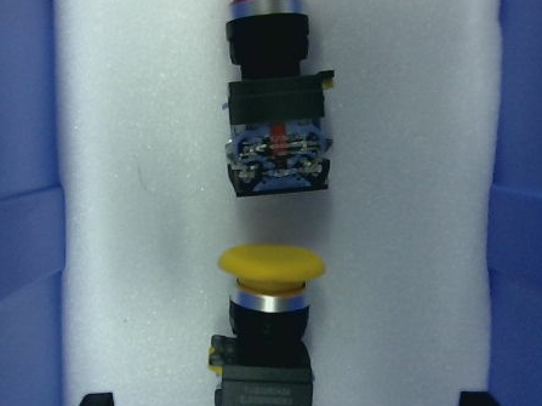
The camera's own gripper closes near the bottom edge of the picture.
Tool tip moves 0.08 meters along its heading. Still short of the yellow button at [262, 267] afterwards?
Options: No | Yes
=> No
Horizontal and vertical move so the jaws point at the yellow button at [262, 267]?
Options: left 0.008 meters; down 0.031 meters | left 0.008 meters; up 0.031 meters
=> left 0.008 meters; up 0.031 meters
